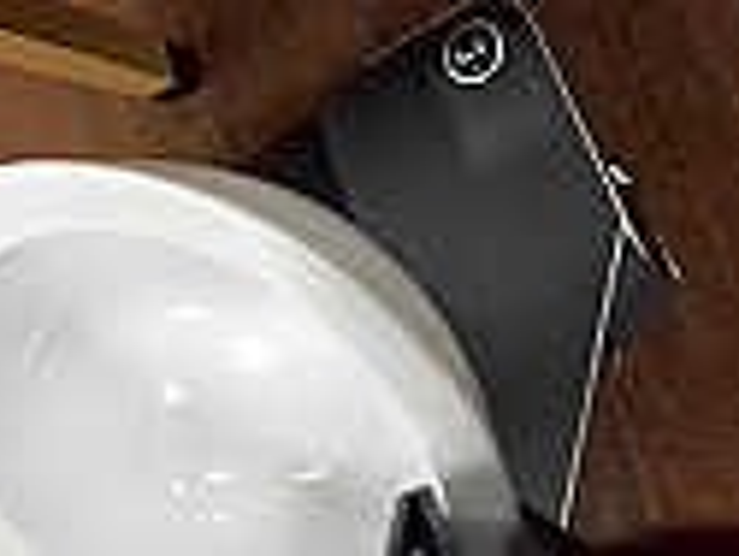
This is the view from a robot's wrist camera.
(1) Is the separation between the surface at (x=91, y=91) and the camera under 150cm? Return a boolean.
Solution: true
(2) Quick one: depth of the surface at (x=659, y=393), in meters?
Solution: 0.688m
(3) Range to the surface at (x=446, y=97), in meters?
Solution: 0.480m
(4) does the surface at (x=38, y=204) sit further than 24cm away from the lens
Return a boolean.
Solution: false
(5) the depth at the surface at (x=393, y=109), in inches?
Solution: 19.9in
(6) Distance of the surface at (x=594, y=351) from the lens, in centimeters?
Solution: 42.6cm
